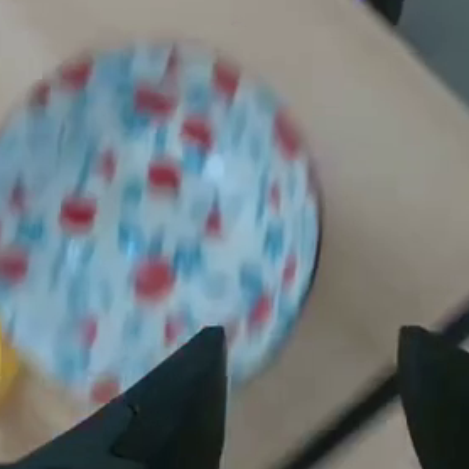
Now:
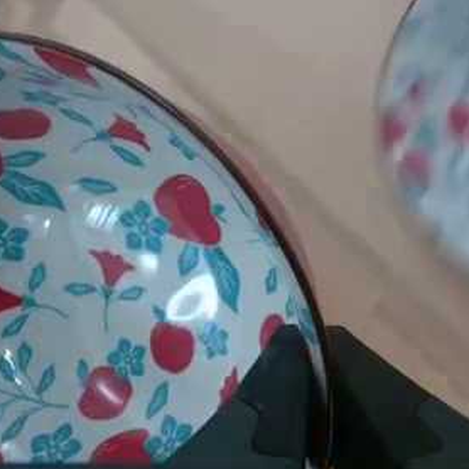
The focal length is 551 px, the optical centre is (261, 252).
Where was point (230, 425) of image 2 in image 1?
on the gripper
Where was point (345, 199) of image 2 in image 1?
hidden
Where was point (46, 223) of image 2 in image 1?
out of view
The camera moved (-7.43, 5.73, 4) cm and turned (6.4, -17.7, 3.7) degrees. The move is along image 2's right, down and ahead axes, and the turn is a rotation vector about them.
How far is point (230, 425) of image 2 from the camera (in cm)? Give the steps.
In image 1: it moves with the camera, so can't triangulate
Depth ≈ 6.6 cm
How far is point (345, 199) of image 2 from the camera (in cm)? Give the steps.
In image 1: hidden, so can't triangulate
Depth ≈ 38.7 cm
